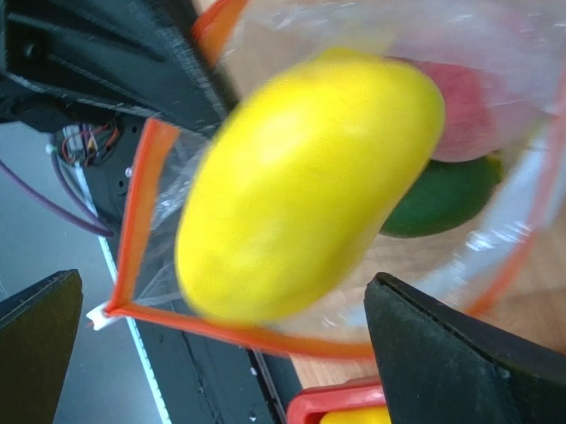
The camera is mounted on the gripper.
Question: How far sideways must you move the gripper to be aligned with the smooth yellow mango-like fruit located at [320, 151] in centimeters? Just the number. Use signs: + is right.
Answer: 2.8

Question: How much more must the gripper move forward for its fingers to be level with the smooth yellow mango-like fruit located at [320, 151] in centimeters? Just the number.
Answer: 2.2

